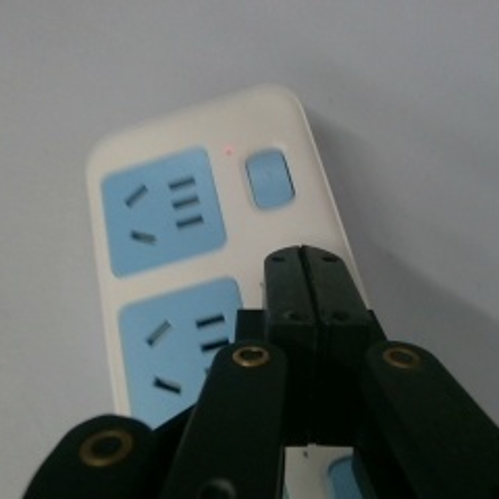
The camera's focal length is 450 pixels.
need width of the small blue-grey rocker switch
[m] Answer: 0.011
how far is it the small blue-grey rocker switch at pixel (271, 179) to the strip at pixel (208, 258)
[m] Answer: 0.028
